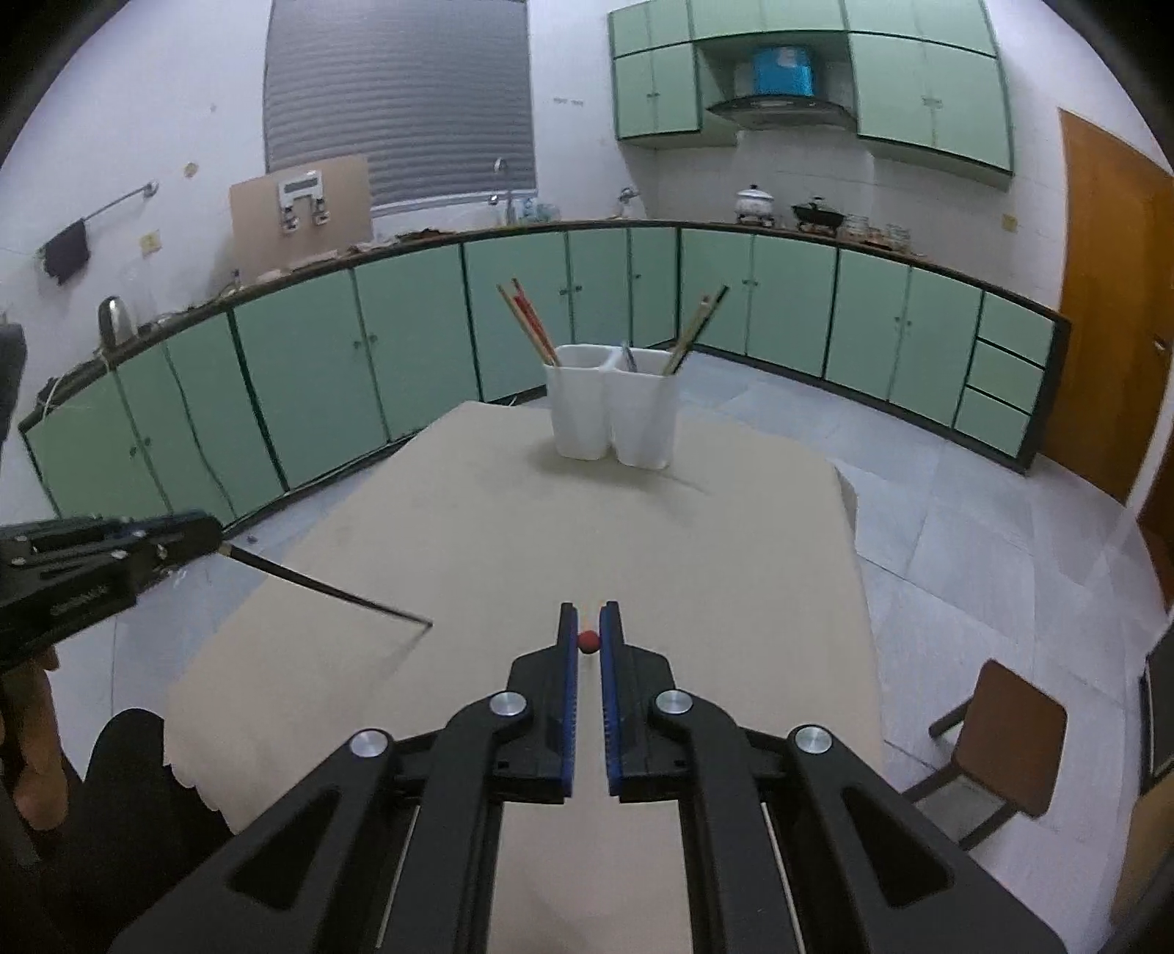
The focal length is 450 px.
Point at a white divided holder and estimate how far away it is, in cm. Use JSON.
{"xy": [572, 385], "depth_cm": 48.2}
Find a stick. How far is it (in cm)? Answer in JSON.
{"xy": [548, 356], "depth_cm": 48.8}
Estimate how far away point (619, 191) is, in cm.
243.7
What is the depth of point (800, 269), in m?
1.838
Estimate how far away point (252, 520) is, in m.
1.288
